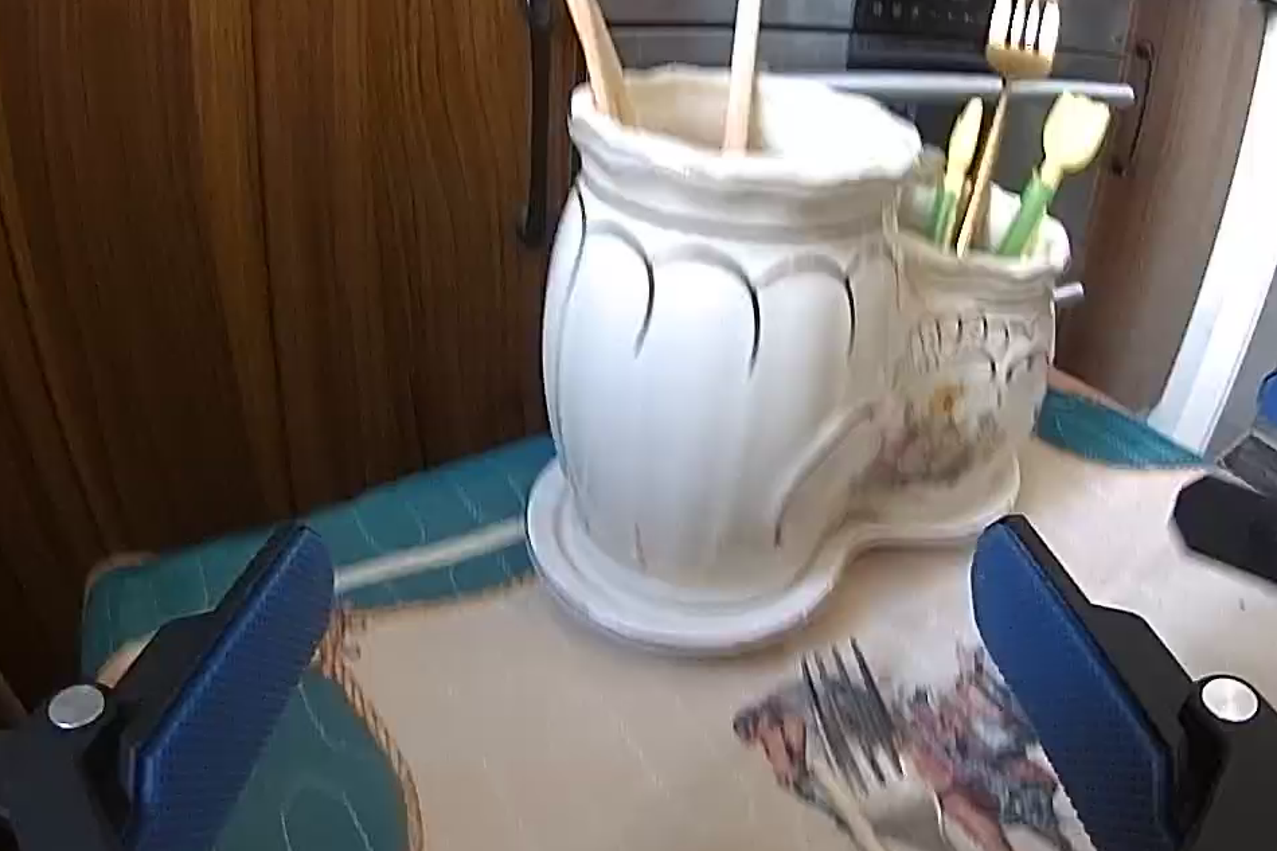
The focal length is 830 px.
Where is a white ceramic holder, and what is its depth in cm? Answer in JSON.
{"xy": [777, 387], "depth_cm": 18.0}
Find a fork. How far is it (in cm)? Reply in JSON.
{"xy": [1024, 18], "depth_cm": 29.0}
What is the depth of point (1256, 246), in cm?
98.1
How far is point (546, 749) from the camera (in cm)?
20.0
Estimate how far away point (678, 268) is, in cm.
17.5
